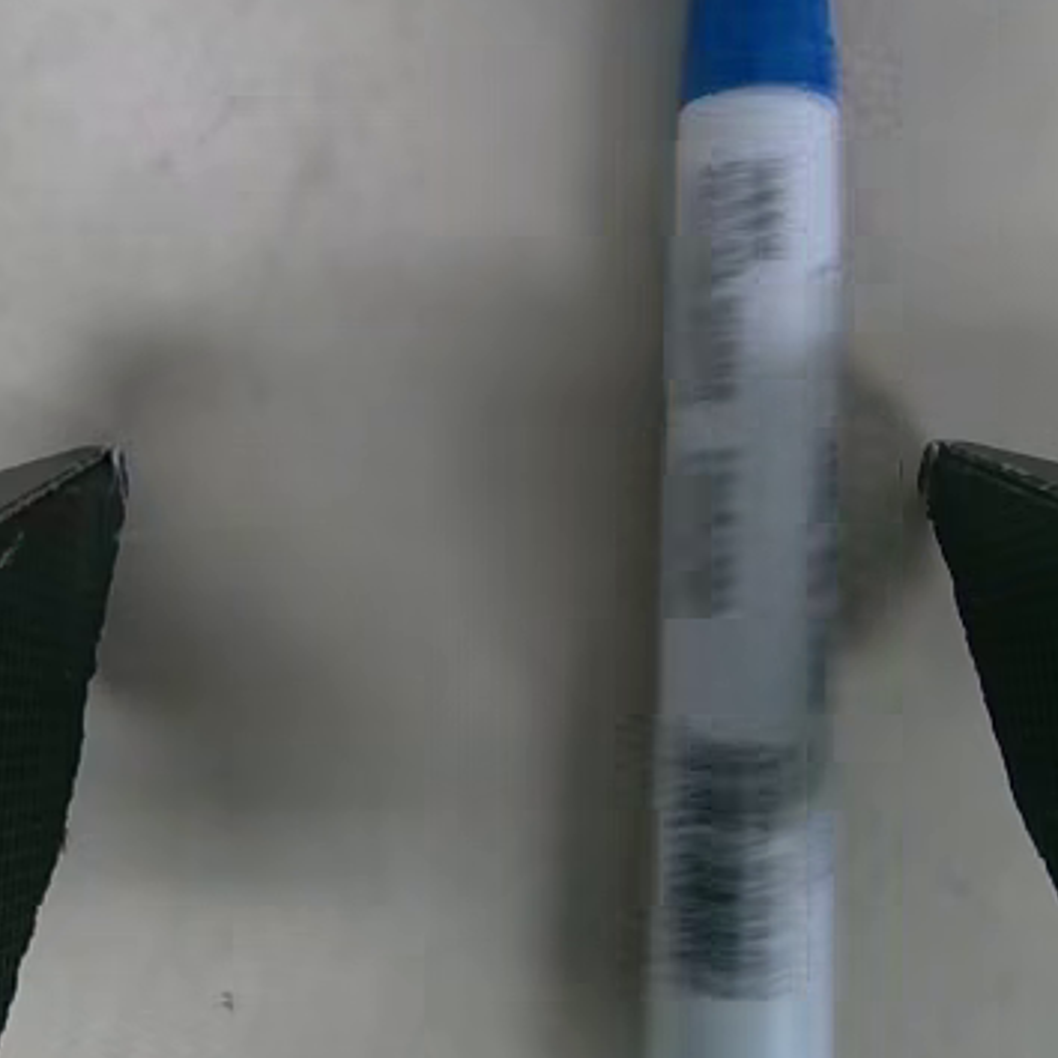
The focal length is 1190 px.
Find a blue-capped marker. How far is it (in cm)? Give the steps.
Location: (745, 470)
Endpoints: (665, 423), (838, 426)
Apparent size = √((838 − 665)² + (426 − 423)²) = 173 px
Physical size ≈ 1.4 cm
Depth = focal length × physical size / apparent size = 1190 × 1.4 / 173 = 9.6 cm
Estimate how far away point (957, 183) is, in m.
0.105
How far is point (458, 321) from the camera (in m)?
0.105
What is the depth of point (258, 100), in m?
0.109
